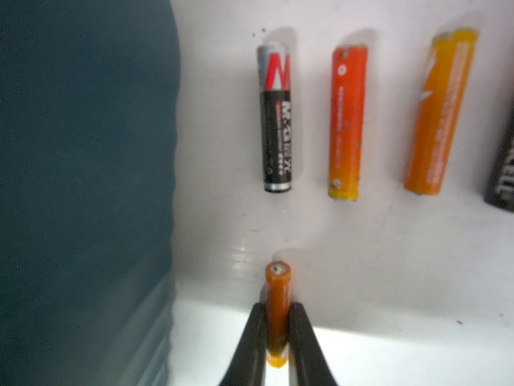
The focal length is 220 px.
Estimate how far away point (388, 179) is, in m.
0.07
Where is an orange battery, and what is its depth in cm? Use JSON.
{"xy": [452, 47], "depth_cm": 5.7}
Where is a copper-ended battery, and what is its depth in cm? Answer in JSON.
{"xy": [277, 270], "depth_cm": 8.3}
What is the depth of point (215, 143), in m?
0.08
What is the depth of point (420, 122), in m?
0.07
